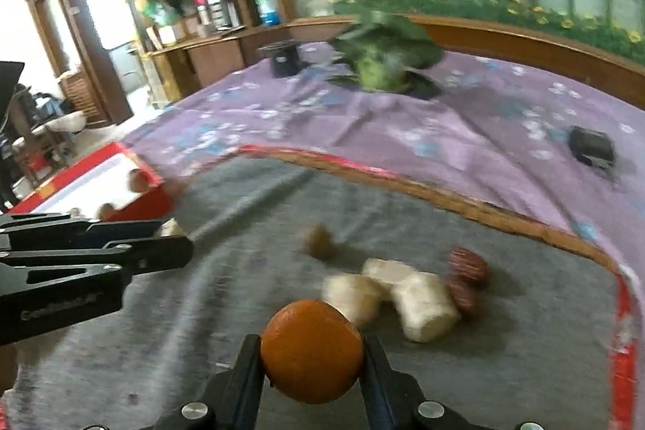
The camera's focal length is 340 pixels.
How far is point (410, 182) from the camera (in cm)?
25.7
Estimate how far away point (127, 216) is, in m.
0.274
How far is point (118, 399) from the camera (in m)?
0.179
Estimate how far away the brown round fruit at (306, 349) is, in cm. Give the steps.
True span ≈ 3.3 cm
Endpoints: (270, 319), (351, 385)
Apparent span = √((351 - 270)² + (385 - 319)²) = 104 px
Distance from the camera = focal length × true span / apparent span = 340 × 3.3 / 104 = 10.8 cm
